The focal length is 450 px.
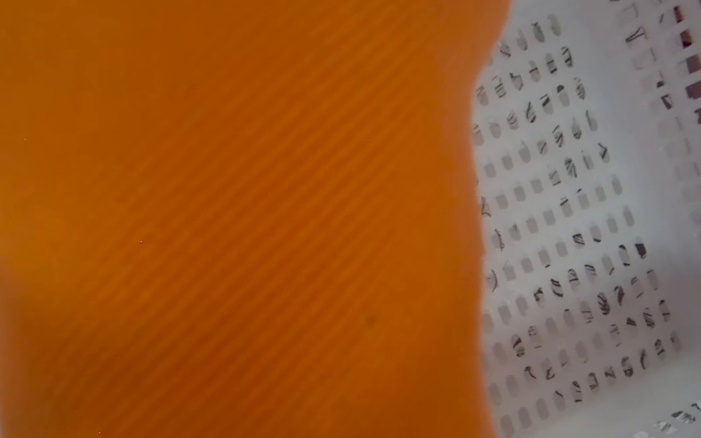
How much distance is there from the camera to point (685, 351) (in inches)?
10.17

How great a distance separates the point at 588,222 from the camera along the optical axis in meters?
0.249

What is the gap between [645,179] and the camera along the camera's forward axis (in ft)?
0.849

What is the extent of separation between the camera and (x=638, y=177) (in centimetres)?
25.8

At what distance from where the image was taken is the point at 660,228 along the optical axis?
25.9 centimetres

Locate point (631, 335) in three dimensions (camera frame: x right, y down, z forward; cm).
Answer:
(13.5, 5.6, 25.1)

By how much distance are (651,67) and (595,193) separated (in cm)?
6.5

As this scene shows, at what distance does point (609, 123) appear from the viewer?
25.7 centimetres

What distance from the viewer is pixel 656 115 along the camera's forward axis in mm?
263

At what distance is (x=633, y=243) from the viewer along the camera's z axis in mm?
255

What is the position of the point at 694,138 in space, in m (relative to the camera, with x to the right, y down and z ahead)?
(0.162, -0.034, 0.264)

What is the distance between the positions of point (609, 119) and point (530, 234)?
0.066 meters

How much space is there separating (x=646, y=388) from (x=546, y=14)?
179 millimetres

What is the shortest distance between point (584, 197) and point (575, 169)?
0.043 feet

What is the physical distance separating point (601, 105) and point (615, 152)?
22 millimetres

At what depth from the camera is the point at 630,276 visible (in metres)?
0.253

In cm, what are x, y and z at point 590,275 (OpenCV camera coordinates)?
(11.3, 2.8, 24.8)

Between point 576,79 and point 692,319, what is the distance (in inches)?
4.98
